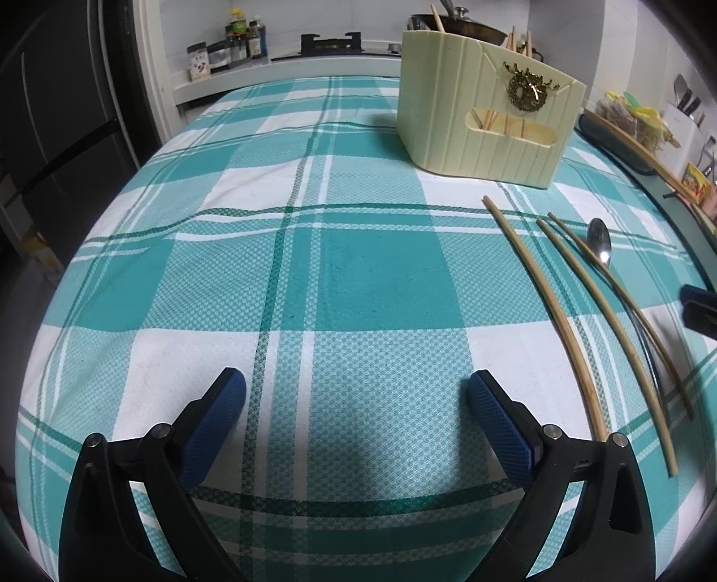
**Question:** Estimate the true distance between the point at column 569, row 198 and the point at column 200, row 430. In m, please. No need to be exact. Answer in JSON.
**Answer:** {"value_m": 0.34}

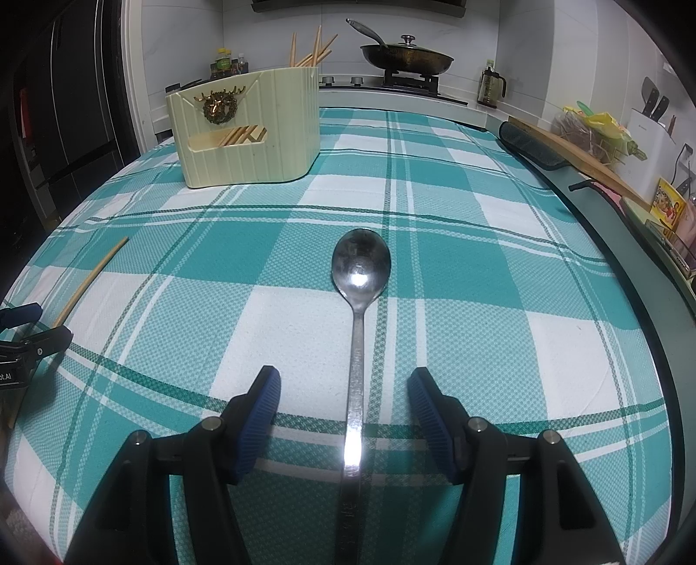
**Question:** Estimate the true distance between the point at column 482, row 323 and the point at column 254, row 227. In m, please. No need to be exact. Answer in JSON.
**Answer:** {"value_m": 0.18}

